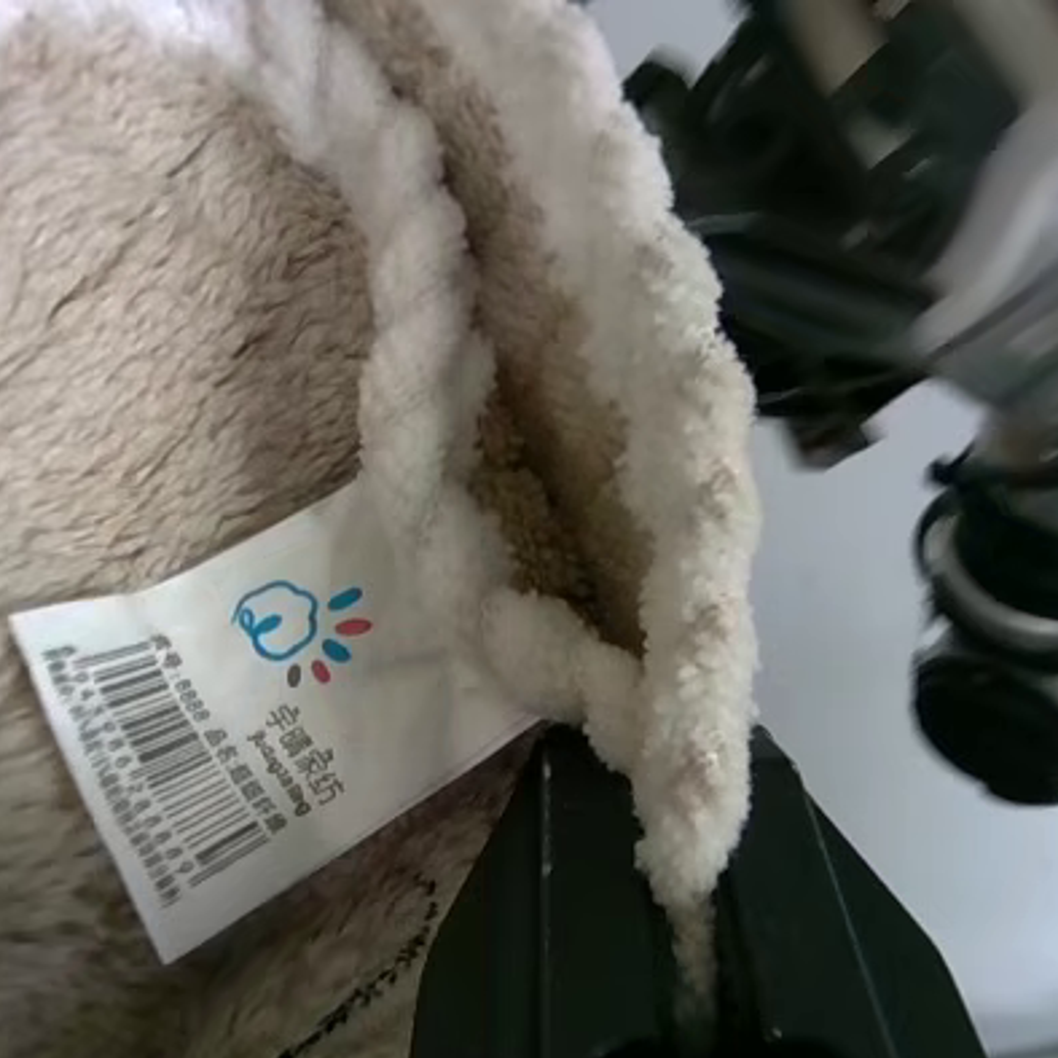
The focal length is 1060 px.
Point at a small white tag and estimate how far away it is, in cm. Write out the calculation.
Position in the image: (259, 710)
Opposite edges: (182, 575), (351, 844)
Size in the image = √((351 - 182)² + (844 - 575)²) = 318 px
Actual size ≈ 3.2 cm
Depth = focal length · actual size / size in the image = 1060 · 3.2 / 318 = 10.7 cm
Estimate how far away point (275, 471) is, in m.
0.11
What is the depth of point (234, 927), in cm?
9.7
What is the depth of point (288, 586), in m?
0.11
